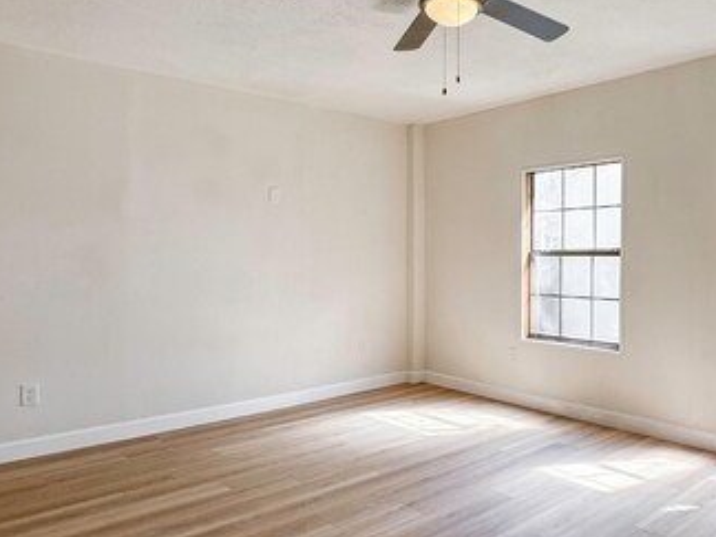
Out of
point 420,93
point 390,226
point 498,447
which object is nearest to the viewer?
point 498,447

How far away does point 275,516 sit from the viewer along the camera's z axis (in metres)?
3.04

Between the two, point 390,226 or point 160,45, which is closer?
point 160,45

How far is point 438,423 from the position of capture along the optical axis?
14.7 feet

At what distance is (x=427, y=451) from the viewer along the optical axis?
3827 mm

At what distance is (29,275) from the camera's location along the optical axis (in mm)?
4257

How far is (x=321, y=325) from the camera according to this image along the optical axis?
17.9 feet

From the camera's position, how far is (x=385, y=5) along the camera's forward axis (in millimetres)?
3109

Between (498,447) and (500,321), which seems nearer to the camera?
(498,447)

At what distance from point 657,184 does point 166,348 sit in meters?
3.76

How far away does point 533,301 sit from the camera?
16.2 feet

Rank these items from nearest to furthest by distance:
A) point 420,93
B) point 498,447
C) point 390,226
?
point 498,447
point 420,93
point 390,226

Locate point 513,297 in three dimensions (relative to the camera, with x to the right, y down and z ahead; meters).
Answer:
(1.39, 0.25, 4.98)

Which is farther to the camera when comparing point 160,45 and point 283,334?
point 283,334

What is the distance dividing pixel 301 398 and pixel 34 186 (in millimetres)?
2513

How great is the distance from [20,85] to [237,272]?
183cm

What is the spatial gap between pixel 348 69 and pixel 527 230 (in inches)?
77.6

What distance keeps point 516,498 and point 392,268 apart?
3.14 m

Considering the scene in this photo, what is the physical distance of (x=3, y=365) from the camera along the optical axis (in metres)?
4.18

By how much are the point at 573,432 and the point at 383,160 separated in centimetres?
310

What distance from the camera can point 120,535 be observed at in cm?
297

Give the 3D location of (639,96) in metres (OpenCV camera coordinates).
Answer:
(2.04, -1.24, 3.94)

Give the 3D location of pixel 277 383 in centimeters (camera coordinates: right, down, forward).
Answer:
(-62, 97, 522)
